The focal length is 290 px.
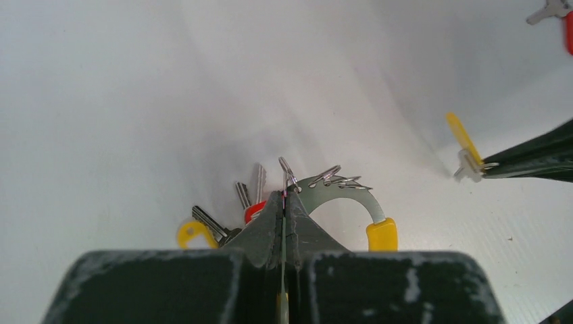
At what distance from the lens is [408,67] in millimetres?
258

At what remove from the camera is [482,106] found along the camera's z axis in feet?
0.864

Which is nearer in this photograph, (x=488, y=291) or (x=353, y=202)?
(x=488, y=291)

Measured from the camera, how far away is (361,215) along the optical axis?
232 millimetres

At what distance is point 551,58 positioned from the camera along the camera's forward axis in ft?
0.926

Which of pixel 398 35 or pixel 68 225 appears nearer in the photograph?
pixel 68 225

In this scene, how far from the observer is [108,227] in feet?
0.670

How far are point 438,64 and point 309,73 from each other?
12.1cm

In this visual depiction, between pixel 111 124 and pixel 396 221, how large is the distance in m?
0.233

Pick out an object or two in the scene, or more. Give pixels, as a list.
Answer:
- red-headed key [566,27]
- keyring [351,190]

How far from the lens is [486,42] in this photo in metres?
0.274

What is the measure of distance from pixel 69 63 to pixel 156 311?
25.8 centimetres

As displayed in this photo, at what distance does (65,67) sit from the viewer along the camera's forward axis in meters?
0.217

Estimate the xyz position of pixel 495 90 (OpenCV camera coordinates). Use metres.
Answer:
(0.192, -0.068, 0.268)

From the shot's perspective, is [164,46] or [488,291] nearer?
[488,291]

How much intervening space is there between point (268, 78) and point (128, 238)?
16.0cm

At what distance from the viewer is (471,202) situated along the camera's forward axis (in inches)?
9.75

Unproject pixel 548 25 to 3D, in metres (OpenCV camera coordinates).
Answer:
(0.258, -0.139, 0.288)
